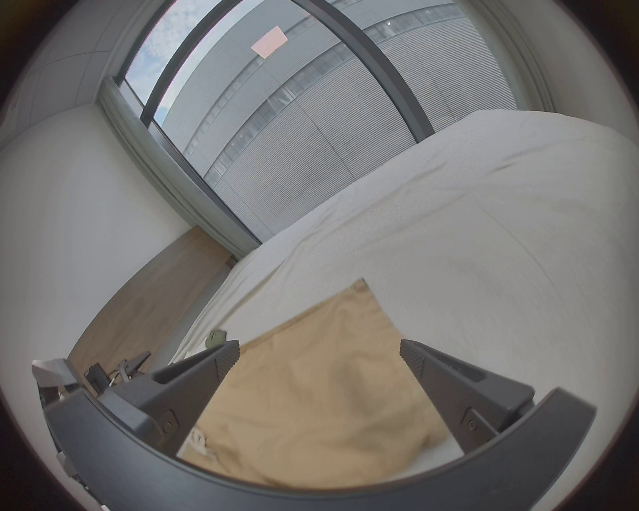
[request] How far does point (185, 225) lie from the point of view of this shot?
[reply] 1215mm
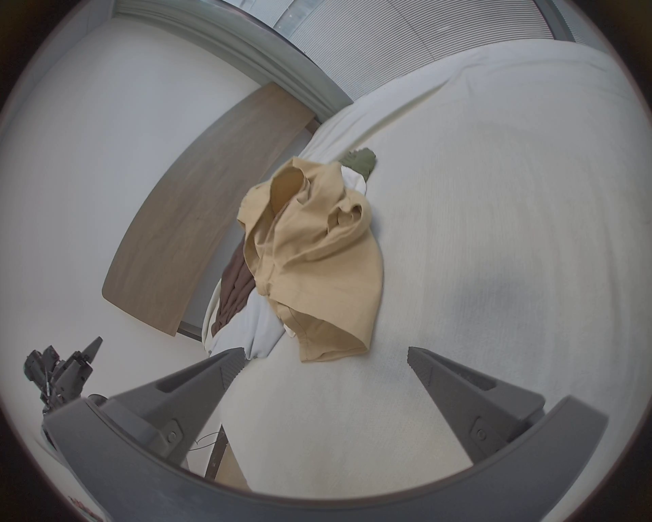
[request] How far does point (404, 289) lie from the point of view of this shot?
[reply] 154mm
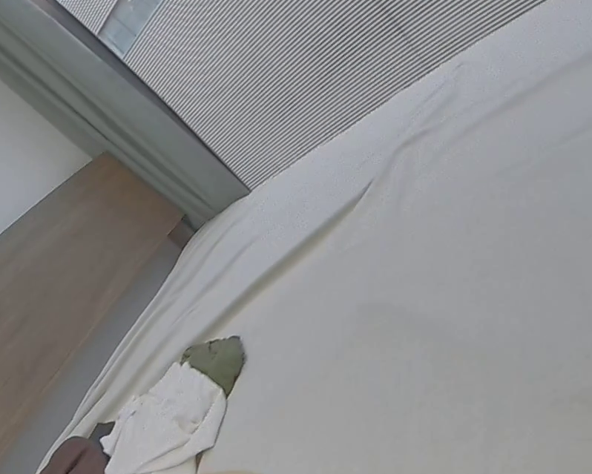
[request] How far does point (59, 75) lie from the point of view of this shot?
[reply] 1135mm
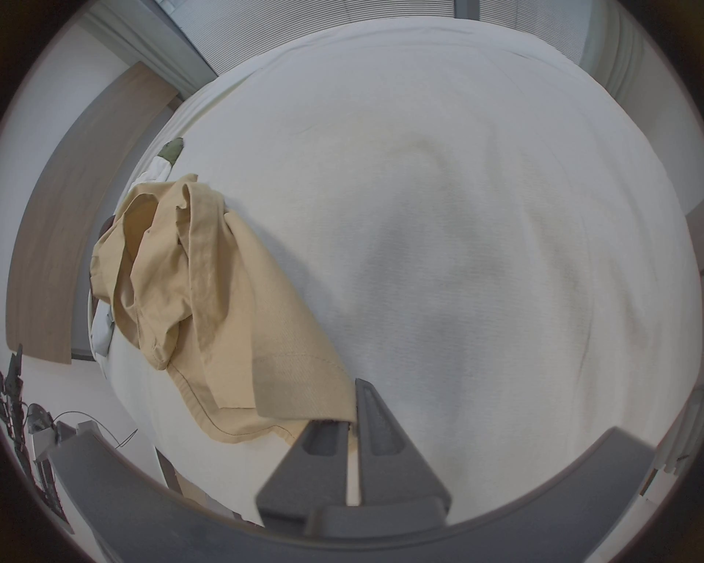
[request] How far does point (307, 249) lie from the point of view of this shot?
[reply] 135mm
